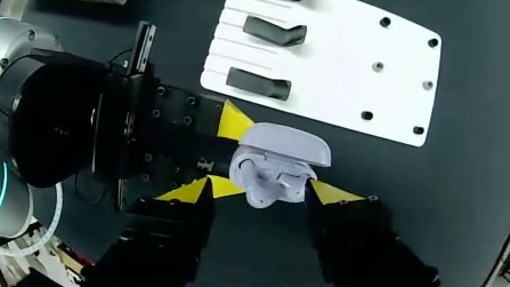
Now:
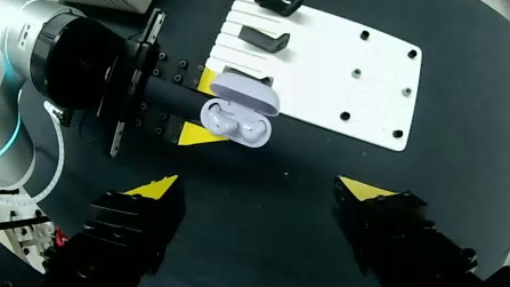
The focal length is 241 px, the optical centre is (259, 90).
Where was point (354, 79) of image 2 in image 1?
[375, 73]
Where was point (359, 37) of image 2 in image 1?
[380, 24]
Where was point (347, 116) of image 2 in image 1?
[369, 115]
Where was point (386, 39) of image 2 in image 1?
[407, 26]
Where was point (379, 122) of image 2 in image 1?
[400, 120]
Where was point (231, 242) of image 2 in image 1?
[252, 250]
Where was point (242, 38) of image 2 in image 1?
[247, 31]
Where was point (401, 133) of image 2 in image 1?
[421, 129]
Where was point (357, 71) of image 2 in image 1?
[379, 64]
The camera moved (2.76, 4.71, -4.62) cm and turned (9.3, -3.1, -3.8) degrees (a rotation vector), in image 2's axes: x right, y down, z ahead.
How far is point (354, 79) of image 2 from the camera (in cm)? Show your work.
Match in image 1: (375, 73)
Lens distortion: too large to triangulate
Depth ≈ 30.5 cm
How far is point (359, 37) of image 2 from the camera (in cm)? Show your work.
Match in image 1: (380, 24)
Lens distortion: too large to triangulate
Depth ≈ 31.8 cm
